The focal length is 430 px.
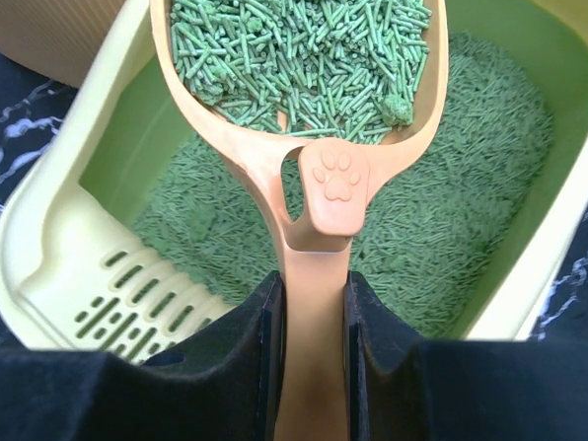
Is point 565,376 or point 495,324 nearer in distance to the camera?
point 565,376

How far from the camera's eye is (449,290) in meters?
0.284

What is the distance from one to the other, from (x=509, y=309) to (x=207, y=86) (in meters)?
0.154

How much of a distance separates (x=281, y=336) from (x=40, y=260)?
0.512ft

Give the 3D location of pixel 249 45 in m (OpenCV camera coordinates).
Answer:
(-0.015, -0.058, 0.146)

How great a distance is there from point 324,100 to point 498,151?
0.686 feet

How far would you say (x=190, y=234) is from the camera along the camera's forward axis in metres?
0.311

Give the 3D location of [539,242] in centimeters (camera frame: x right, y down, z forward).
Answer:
(10.8, 0.9, 17.8)

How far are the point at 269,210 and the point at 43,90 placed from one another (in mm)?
329

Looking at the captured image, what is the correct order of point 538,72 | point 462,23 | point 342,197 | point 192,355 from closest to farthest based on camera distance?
point 192,355 < point 342,197 < point 538,72 < point 462,23

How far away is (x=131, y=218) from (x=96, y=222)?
0.079 metres

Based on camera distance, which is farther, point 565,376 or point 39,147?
point 39,147

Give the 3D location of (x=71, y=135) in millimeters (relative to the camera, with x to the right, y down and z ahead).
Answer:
(-113, -44, 232)

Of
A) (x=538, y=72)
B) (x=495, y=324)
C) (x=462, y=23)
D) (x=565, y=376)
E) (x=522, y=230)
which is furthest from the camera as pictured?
(x=462, y=23)

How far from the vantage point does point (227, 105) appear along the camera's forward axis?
144 mm

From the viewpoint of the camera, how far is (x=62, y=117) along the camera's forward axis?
14.27 inches

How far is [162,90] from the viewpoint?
0.305 metres

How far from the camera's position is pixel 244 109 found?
0.146 m

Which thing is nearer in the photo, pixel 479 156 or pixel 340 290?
pixel 340 290

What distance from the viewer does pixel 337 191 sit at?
0.113m

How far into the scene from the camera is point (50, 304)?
224 mm

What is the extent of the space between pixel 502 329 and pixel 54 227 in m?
0.225

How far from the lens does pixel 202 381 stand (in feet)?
0.178
